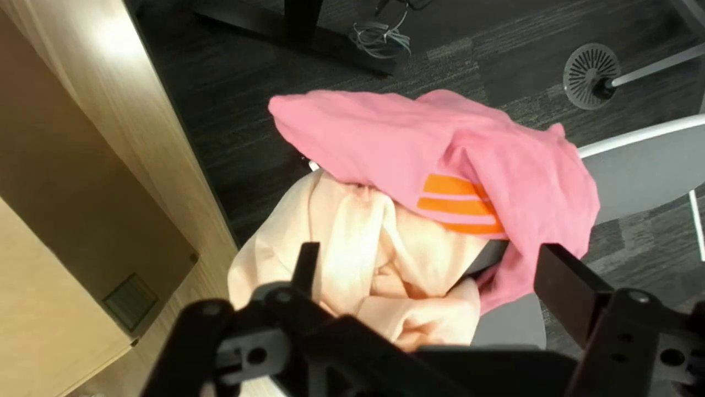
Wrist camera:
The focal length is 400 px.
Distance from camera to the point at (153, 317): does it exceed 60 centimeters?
no
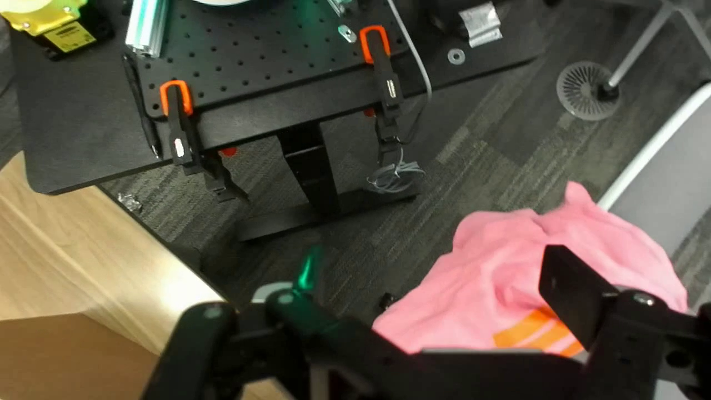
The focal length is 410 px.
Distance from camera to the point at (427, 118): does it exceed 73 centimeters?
yes
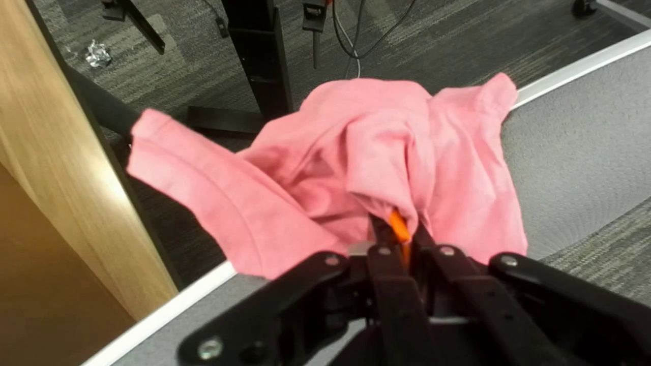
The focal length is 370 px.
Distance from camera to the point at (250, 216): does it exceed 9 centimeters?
yes
